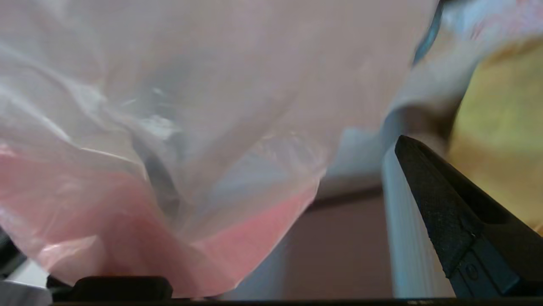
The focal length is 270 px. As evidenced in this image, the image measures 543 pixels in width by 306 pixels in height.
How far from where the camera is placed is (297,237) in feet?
3.72

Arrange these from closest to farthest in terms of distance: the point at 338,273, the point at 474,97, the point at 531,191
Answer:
1. the point at 531,191
2. the point at 474,97
3. the point at 338,273

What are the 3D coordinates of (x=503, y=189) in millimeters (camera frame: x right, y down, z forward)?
(381, 58, 443)

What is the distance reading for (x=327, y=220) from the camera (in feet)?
3.56

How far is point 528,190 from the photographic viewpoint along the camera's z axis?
1.358ft

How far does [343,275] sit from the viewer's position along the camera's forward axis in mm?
912

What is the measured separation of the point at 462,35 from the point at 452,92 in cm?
15.4

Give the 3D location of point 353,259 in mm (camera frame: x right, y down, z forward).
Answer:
(275, 355, 924)

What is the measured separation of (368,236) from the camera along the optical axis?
93.3 cm

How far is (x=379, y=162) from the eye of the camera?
893mm

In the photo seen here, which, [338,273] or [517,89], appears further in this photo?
[338,273]

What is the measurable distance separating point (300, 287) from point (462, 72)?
84.2cm

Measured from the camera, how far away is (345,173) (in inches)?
38.04

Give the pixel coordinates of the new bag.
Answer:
[169, 128]

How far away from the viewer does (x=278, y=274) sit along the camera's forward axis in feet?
3.54

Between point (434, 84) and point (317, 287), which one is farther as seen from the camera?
point (317, 287)

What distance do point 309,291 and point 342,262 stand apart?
6.10 inches

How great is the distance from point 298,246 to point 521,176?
81.1 centimetres
